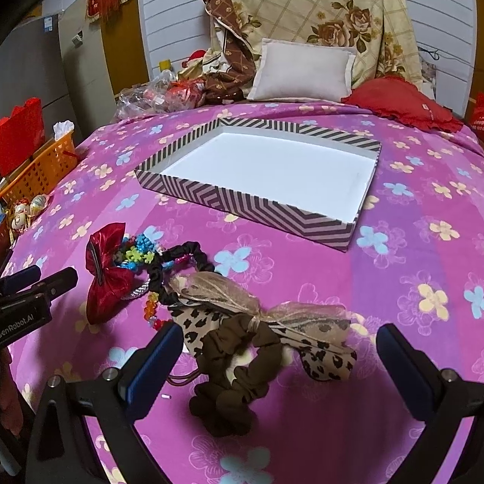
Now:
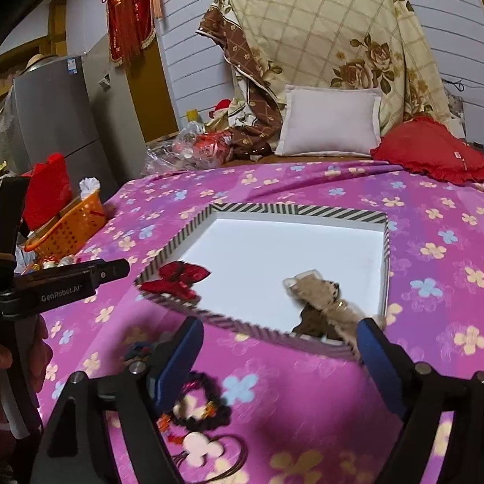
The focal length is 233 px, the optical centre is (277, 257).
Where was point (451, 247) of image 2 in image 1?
[418, 167]
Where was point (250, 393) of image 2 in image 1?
[245, 263]
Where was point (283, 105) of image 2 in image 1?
[258, 56]
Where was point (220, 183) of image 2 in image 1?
[196, 118]
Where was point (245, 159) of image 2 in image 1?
[216, 103]
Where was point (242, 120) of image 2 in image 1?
[216, 68]
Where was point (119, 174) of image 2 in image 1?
[85, 127]
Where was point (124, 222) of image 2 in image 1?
[97, 159]
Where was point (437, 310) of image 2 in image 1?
[410, 205]
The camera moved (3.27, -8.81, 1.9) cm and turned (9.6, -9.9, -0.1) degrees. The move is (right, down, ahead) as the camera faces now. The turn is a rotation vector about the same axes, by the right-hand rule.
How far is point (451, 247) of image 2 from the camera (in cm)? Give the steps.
Same point in image 1: (418, 167)
Lens distortion: too large to triangulate
Depth by eye ~ 29.2 cm
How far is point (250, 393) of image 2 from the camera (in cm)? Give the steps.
Same point in image 1: (245, 263)
Lens distortion: too large to triangulate
Depth by eye ~ 19.5 cm
